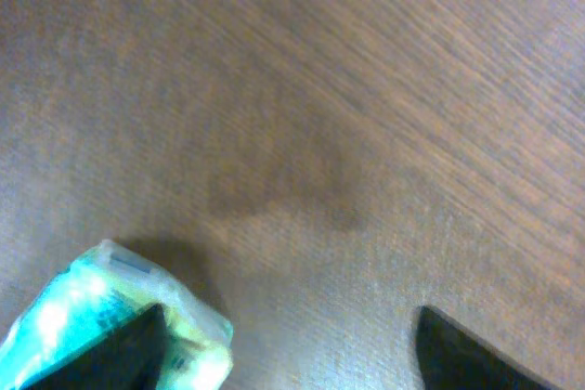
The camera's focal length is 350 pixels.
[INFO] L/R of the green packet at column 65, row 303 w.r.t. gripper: left
